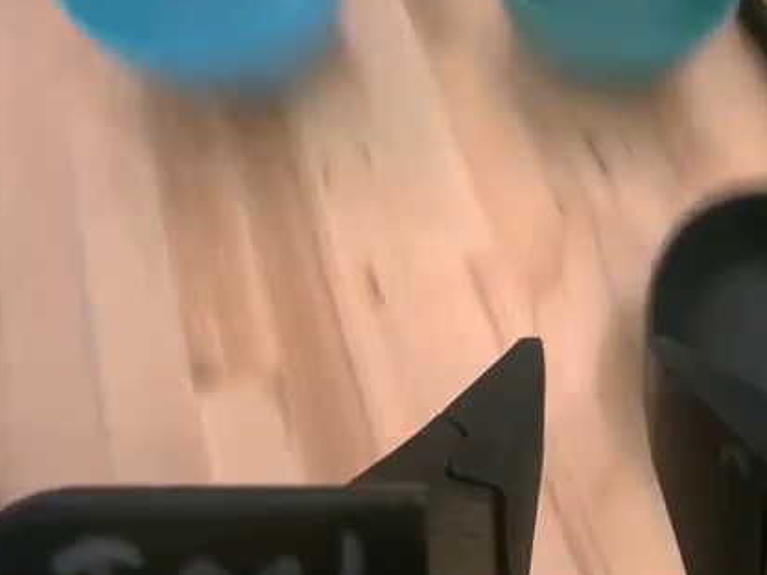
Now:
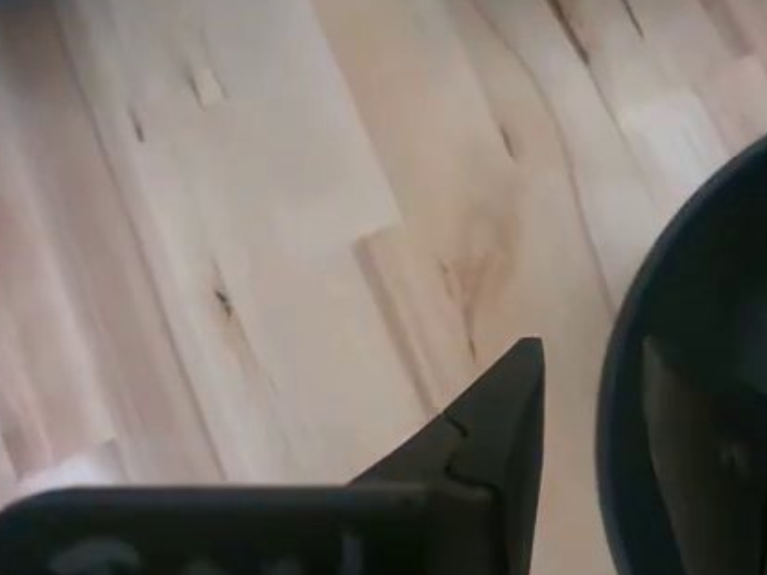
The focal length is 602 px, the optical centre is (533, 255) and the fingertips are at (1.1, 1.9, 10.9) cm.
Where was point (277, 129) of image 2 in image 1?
[420, 187]
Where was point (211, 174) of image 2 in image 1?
[374, 210]
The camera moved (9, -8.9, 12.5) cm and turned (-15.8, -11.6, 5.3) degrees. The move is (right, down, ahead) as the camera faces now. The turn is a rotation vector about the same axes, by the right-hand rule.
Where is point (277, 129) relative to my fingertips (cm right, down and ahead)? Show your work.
In image 1: (420, 187)
Lens distortion: small
Without the rotation = (420, 187) rotated by (15.8, 11.6, -5.3) degrees = (526, 17)
Parallax in x = 526 - 277 = 249 px
Pixels from centre = 526 - 533 = -7 px
Depth = (focal length * move right - pixels from centre * move ahead) / parallax = (602 * 9 - (-7) * 12.5) / 249 = (5418 - (-87.5)) / 249 = 5505.5 / 249 = 22.1 cm
Right of the camera = (x - centre x) * depth / focal length = (277 - 533) * 22.1 / 602 = -9.4 cm
Down from the camera = (y - centre y) * depth / focal length = (129 - 255) * 22.1 / 602 = -4.6 cm
From the fingertips = (right, down, depth) - fingertips = (-9.4, -4.6, 22.1) - (1.1, 1.9, 10.9) = (-10.5, -6.5, 11.2) cm
Between the fingers? no
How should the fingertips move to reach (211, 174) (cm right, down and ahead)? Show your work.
In image 1: (374, 210)
Lens distortion: small
Without the rotation = (374, 210) rotated by (15.8, 11.6, -5.3) degrees = (483, 49)
Parallax in x = 483 - 211 = 272 px
Pixels from centre = 483 - 533 = -50 px
Depth = (focal length * move right - pixels from centre * move ahead) / parallax = (602 * 9 - (-50) * 12.5) / 272 = (5418 - (-625)) / 272 = 6043 / 272 = 22.2 cm
Right of the camera = (x - centre x) * depth / focal length = (211 - 533) * 22.2 / 602 = -11.9 cm
Down from the camera = (y - centre y) * depth / focal length = (174 - 255) * 22.2 / 602 = -3.0 cm
From the fingertips = (right, down, depth) - fingertips = (-11.9, -3.0, 22.2) - (1.1, 1.9, 10.9) = (-13.0, -4.9, 11.3) cm
Between the fingers? no
